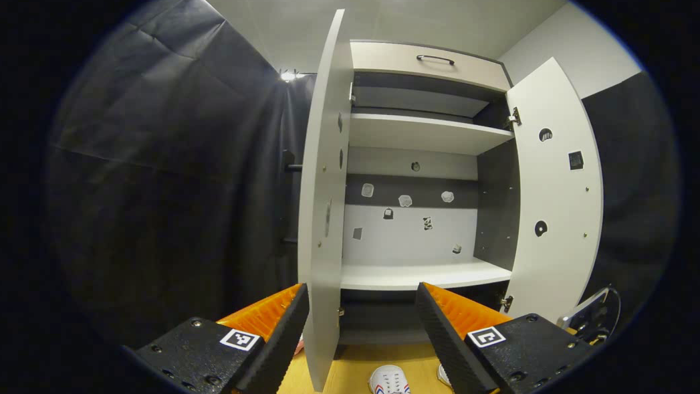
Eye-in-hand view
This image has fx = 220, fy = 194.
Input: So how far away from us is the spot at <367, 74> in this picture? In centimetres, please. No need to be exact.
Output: That's 49 cm.
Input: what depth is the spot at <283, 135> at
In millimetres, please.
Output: About 1021 mm from the camera.
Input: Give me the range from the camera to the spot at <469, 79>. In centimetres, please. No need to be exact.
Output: The depth is 44 cm.
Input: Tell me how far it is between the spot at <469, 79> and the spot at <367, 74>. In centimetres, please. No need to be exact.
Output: approx 28 cm
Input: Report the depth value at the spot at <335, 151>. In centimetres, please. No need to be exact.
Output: About 30 cm.
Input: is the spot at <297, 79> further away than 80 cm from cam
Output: Yep
